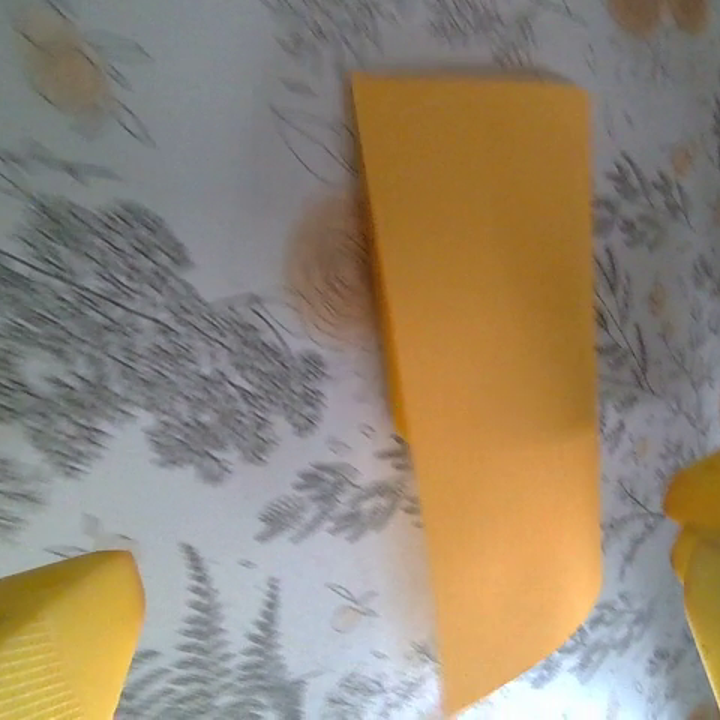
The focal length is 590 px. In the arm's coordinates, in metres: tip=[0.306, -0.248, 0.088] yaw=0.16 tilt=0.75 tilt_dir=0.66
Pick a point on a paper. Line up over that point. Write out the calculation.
Paper: pixel (474, 161)
Where the gripper would land: (234, 472)
Error right in the picture ~ 0.077 m
Error up in the picture ~ 0.085 m
Picture right, in the arm's axes = (cos(yaw), sin(yaw)) = (cos(0.16), sin(0.16)) = (0.987, 0.159)
Picture up, in the arm's axes = (-sin(yaw), cos(yaw)) = (-0.159, 0.987)
Move = error right * picture right + error up * picture up = 0.077 * (0.987, 0.159) + 0.085 * (-0.159, 0.987) = (0.062, 0.096) m
Goal = tip + move = (0.306, -0.248) + (0.062, 0.096) = (0.368, -0.152) m
Length of the move = sqrt(0.062**2 + 0.096**2) = 0.114 m
Lined up before moving (within 0.02 m)? 0.114 >= 0.02, so no
